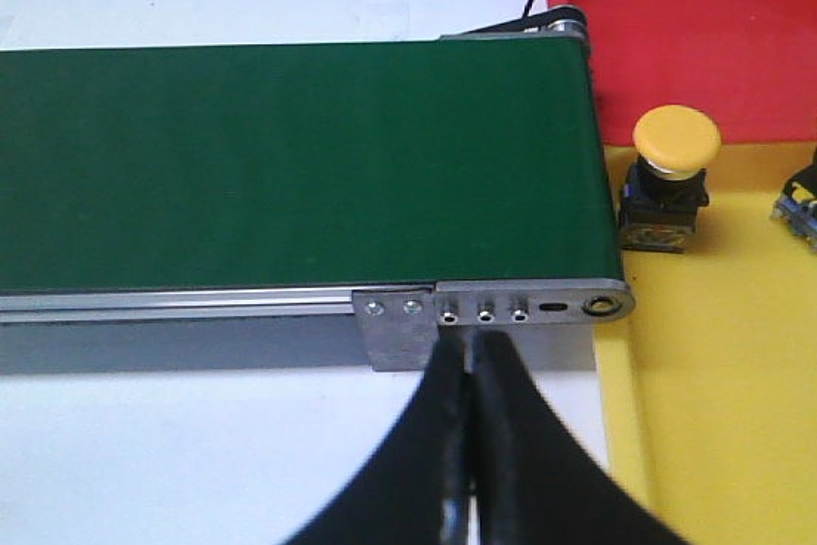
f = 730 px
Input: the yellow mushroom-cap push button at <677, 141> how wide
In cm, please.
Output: 4 centimeters
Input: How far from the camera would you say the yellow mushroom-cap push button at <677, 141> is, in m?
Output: 0.32 meters
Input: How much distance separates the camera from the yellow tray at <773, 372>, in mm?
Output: 335 millimeters
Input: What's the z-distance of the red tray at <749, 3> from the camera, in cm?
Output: 51 centimeters
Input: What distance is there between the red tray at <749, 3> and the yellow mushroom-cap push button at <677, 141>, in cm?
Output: 23 centimeters
